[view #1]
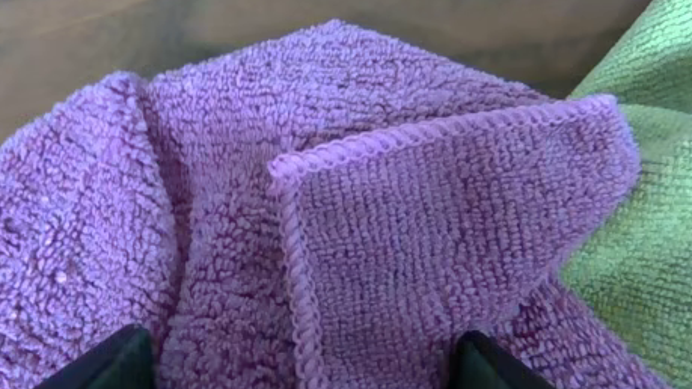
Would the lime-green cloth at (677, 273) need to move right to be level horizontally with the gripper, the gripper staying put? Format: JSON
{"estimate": false}

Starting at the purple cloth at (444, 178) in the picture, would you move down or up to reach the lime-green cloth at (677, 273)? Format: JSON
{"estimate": "down"}

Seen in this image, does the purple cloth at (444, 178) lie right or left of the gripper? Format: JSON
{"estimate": "right"}

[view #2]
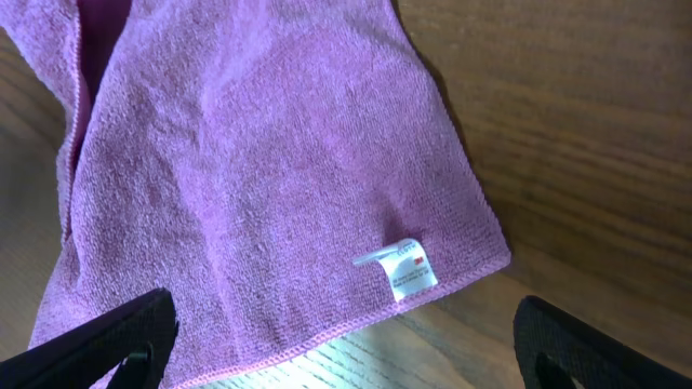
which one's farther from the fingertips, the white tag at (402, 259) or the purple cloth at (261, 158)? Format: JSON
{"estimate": "purple cloth"}

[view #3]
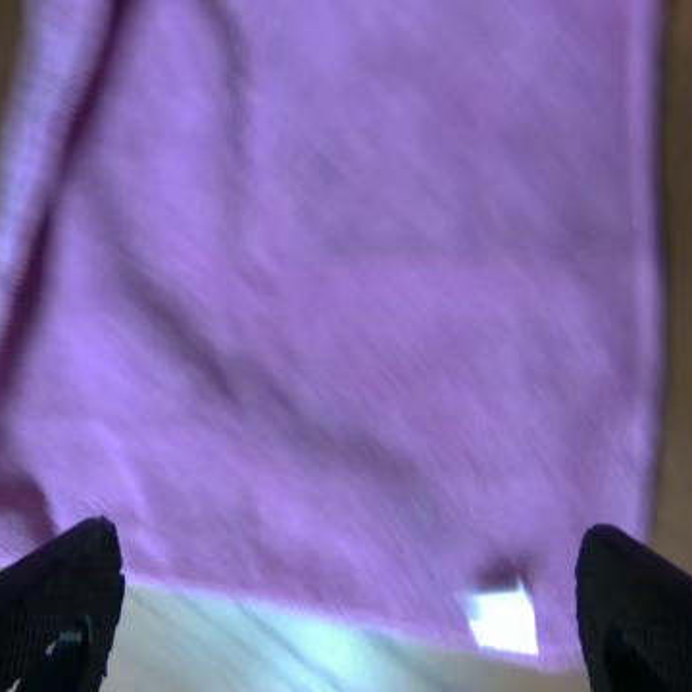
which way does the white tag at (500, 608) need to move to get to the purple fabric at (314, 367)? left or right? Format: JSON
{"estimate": "left"}

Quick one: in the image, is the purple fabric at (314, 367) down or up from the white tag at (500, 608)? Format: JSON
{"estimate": "up"}

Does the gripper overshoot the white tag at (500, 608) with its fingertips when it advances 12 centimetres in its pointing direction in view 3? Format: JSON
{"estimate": true}

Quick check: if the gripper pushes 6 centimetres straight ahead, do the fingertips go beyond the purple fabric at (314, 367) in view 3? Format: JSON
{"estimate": false}

